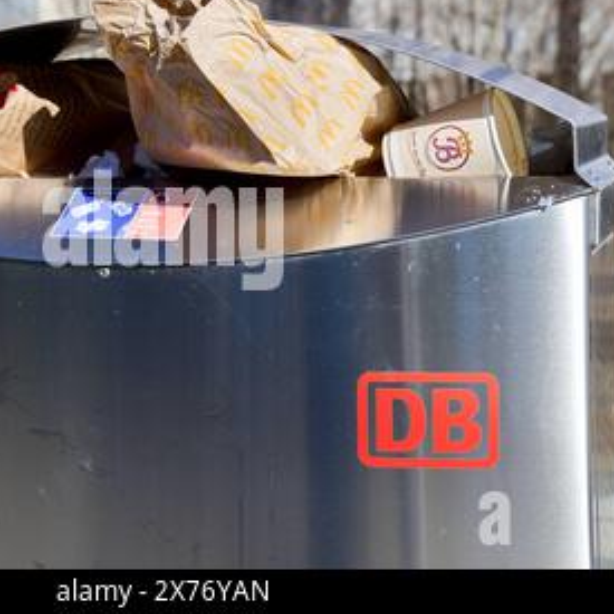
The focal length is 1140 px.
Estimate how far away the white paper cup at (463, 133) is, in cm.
207.4
